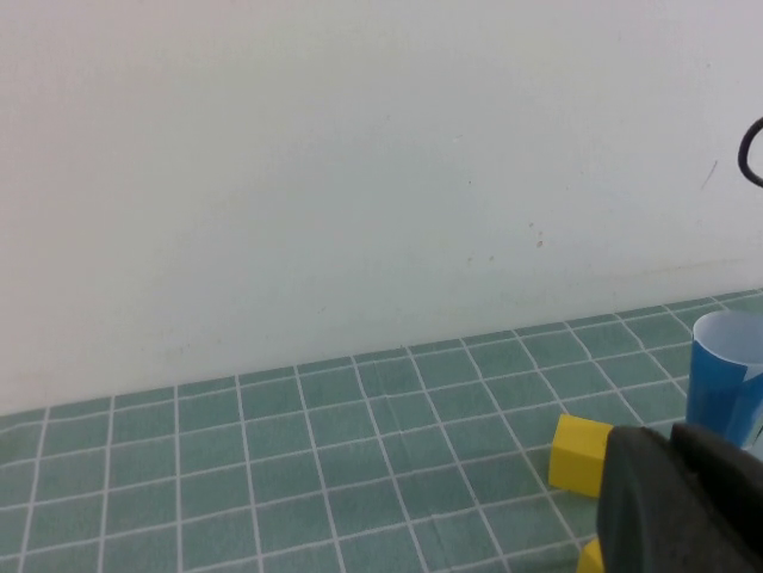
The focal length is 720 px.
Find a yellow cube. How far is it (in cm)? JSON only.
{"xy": [581, 454], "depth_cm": 51.2}
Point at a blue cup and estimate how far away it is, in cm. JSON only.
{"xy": [727, 382], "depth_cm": 43.7}
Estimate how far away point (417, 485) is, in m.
0.543
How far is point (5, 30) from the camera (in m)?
0.473
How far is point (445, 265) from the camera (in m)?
0.664
